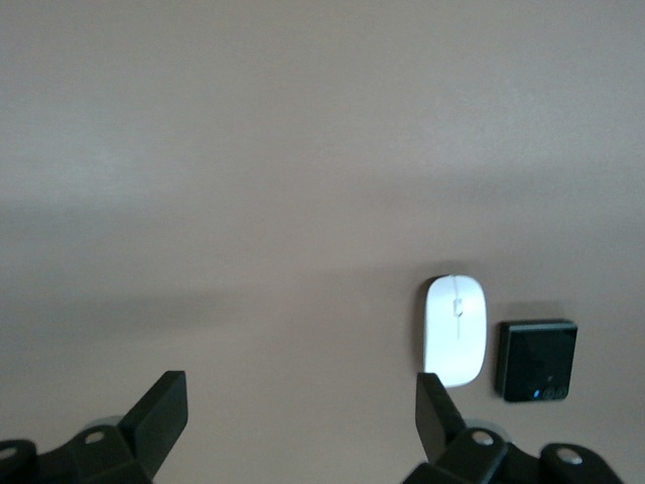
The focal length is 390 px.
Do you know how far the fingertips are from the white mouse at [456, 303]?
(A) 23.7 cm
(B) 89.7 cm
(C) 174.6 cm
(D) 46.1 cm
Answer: A
